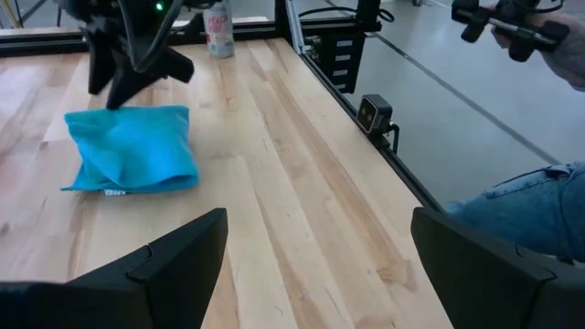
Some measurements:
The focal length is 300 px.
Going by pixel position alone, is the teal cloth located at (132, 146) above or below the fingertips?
Above

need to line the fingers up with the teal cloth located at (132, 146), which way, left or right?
Left

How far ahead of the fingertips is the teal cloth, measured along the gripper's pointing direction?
227 millimetres

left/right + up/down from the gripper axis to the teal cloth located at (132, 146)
196 millimetres left, 37 millimetres down

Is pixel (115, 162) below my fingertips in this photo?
No

